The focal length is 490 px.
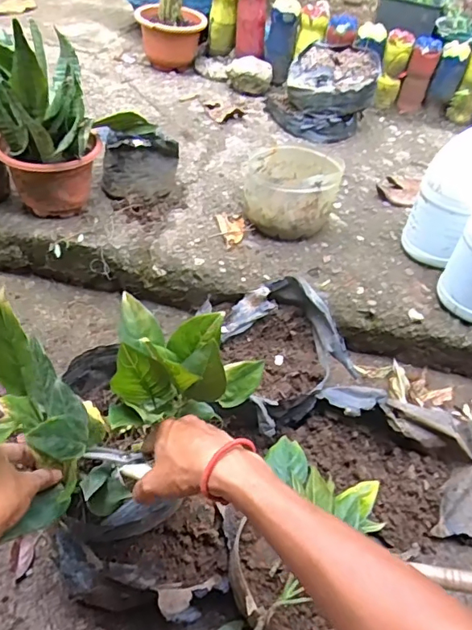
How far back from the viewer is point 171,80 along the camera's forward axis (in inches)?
62.77

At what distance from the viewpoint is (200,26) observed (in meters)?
1.545

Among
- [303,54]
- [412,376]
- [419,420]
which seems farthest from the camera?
[303,54]

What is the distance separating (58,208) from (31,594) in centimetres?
69.4

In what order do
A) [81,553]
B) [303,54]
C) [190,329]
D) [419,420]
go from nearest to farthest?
[190,329]
[81,553]
[419,420]
[303,54]

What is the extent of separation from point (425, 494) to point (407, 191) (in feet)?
2.589

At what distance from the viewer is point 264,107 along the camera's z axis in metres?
1.534

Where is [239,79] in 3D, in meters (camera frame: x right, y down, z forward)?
(0.011, -0.737, 1.547)

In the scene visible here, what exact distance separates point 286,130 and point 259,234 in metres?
0.511

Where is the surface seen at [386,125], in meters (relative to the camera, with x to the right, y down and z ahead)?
(0.463, -0.585, 1.524)

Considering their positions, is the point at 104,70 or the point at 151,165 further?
the point at 104,70

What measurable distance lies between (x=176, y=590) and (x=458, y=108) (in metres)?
1.557

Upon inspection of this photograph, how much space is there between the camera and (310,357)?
899 mm

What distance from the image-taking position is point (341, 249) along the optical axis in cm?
110.1

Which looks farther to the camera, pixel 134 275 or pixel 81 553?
pixel 134 275

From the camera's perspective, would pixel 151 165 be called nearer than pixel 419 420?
No

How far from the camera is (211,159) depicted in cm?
128.0

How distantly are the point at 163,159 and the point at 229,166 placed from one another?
250mm

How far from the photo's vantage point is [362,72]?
53.36 inches

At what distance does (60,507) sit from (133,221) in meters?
0.695

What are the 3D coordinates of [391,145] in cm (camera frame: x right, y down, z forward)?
(45.4, -49.7, 144.9)

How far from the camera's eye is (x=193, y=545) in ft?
2.221

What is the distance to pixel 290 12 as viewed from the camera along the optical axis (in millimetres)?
1445
